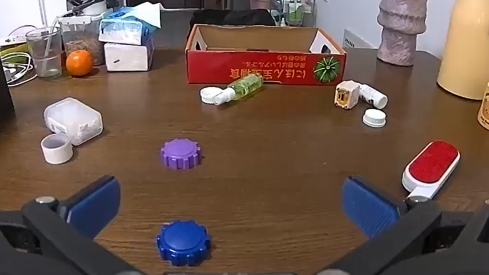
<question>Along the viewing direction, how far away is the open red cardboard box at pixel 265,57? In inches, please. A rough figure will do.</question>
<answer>28 inches, roughly.</answer>
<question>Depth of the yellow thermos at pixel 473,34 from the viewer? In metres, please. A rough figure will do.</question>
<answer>Roughly 0.64 metres from the viewpoint.</answer>
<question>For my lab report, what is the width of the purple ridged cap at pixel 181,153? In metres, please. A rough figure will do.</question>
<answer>The purple ridged cap at pixel 181,153: about 0.06 metres.</answer>
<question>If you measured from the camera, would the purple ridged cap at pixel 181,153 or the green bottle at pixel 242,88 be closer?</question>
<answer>Should be the purple ridged cap.</answer>
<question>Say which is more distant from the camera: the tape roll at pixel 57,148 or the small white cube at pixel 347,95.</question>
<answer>My answer is the small white cube.</answer>
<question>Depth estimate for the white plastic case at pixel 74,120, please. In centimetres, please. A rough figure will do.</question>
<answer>Roughly 50 centimetres from the viewpoint.</answer>
